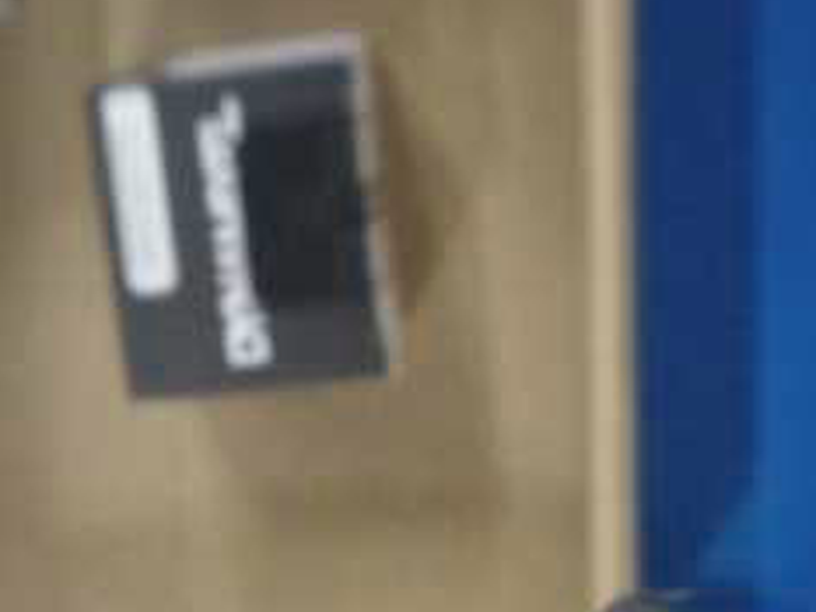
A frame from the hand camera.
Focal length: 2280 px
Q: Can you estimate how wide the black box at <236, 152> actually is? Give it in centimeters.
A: Width-wise, the black box at <236, 152> comes in at 4.6 cm.
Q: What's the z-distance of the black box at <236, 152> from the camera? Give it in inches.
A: The camera is separated from the black box at <236, 152> by 15.5 in.
